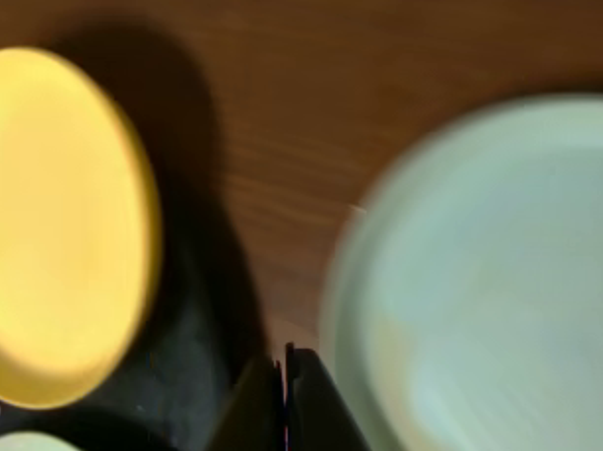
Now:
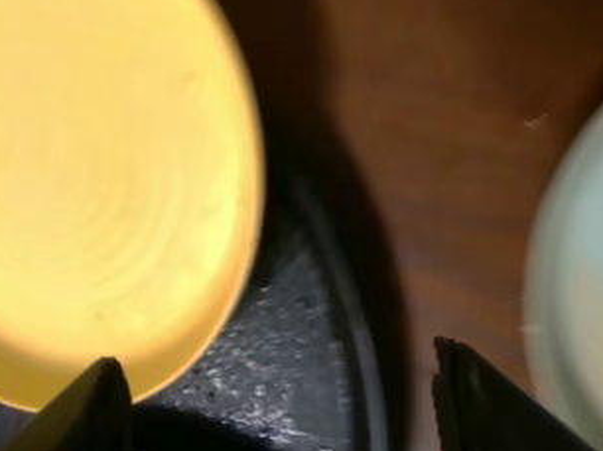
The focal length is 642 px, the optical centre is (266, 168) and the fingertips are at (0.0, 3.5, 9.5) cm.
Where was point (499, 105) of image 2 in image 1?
[332, 197]
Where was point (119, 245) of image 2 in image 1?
[80, 292]
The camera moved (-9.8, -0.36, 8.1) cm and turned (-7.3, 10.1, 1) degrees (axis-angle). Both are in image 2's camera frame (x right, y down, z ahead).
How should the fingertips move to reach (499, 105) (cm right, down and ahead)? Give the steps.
Same point in image 1: (332, 197)
Lens distortion: small
Without the rotation = (332, 197) rotated by (7.3, -10.1, -1) degrees = (218, 115)
Shift in x = 218 - 499 = -281 px
Pixels from centre = 218 - 266 = -48 px
Depth = (focal length · move right - pixels from centre · move ahead) / shift = (642 · (-9.8) - (-48) · 8.1) / (-281) = (-6291.6 - (-388.8)) / (-281) = -5902.8 / (-281) = 21.0 cm
Right of the camera = (x - centre x) · depth / focal length = (499 - 266) · 21.0 / 642 = 7.6 cm
Down from the camera = (y - centre y) · depth / focal length = (105 - 168) · 21.0 / 642 = -2.1 cm
Offset = (right, down, depth) - fingertips = (7.6, -2.1, 21.0) - (0.0, 3.5, 9.5) = (7.6, -5.6, 11.5) cm
Would the fingertips close on that exact spot? no
